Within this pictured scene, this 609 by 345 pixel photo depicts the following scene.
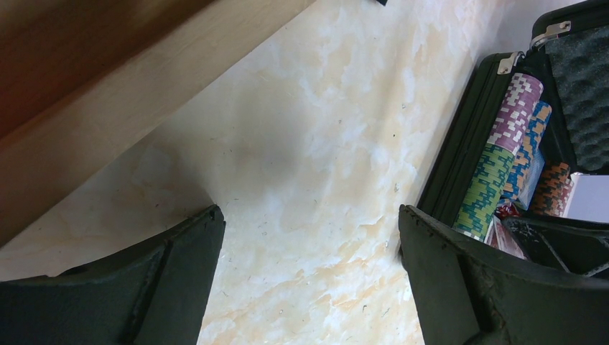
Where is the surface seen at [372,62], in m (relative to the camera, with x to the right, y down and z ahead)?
(0.040, -0.071, 0.198)

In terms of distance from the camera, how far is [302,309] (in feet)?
0.674

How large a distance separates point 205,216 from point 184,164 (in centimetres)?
2.9

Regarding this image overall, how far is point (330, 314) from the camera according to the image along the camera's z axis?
0.739ft

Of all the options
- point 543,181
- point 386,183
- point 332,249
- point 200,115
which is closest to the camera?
point 200,115

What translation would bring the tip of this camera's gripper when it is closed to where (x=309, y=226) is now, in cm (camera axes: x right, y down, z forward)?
(0.0, 1.4, 4.4)

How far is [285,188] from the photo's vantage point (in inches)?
6.94

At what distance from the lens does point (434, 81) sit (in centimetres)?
24.5

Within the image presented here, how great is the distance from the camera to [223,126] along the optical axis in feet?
0.481

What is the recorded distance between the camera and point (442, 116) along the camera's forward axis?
0.263 m

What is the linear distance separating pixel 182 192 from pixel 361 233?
0.134m

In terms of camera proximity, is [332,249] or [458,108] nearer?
[332,249]

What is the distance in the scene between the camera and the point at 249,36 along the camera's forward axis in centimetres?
9.1

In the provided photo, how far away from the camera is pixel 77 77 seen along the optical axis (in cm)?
10.8

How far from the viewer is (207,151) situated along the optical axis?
144mm

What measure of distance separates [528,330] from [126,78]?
105mm

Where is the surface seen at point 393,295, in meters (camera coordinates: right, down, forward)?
(0.074, 0.109, 0.274)

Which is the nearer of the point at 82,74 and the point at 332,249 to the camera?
the point at 82,74

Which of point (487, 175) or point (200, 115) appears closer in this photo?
point (200, 115)

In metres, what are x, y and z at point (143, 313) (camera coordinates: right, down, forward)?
(-0.043, 0.036, 0.079)

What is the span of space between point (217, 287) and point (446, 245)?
118 millimetres

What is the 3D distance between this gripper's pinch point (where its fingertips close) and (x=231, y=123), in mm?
57

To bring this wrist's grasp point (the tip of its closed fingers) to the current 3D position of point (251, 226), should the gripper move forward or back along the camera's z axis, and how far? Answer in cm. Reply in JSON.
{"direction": "forward", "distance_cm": 1.9}

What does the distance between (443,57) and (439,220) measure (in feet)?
0.426

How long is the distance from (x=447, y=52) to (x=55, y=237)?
0.899 feet

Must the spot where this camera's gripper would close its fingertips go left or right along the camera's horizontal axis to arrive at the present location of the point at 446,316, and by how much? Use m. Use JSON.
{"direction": "right", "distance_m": 0.043}

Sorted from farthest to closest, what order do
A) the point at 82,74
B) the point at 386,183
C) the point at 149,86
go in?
the point at 386,183 → the point at 82,74 → the point at 149,86
